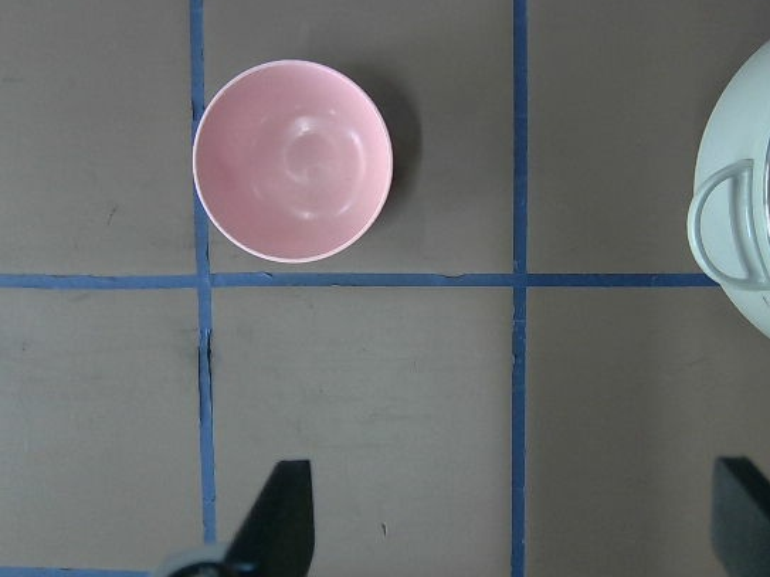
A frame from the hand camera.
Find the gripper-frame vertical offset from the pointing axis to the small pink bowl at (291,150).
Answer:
8.8 centimetres up
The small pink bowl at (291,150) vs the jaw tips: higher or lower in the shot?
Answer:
higher
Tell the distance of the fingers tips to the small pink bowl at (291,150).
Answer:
about 37.0 centimetres
